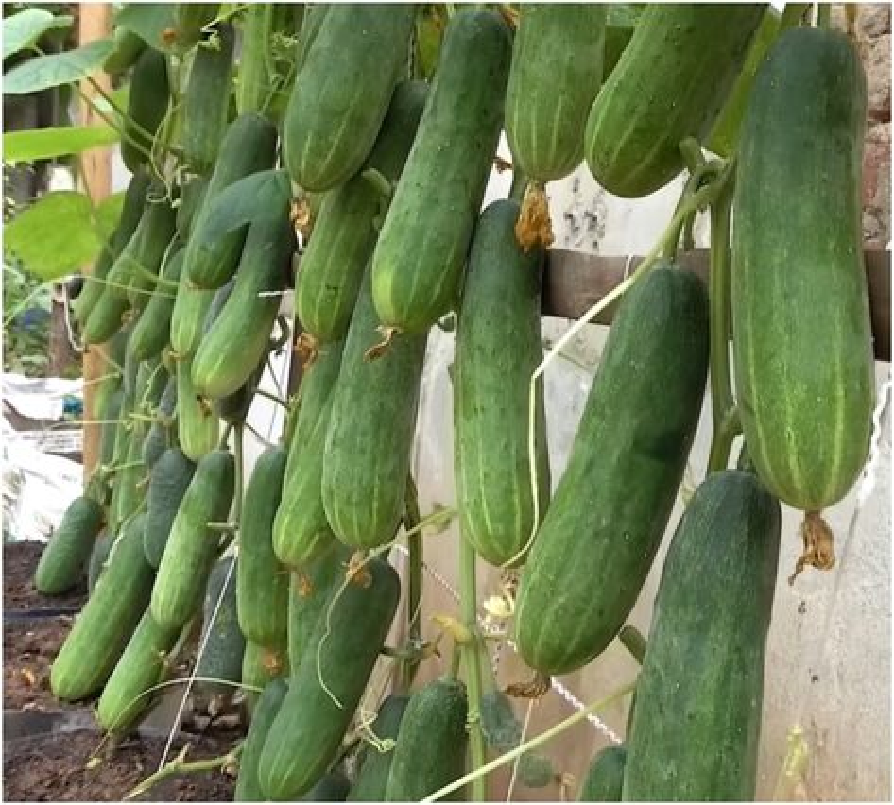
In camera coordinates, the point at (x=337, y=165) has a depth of 90 centimeters.
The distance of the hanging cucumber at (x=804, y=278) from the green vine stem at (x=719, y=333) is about 7 centimeters.
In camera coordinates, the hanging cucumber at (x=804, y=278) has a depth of 68 centimeters.
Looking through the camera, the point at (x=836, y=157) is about 70 centimeters away.
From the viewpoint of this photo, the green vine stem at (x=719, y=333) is 74 centimeters away.
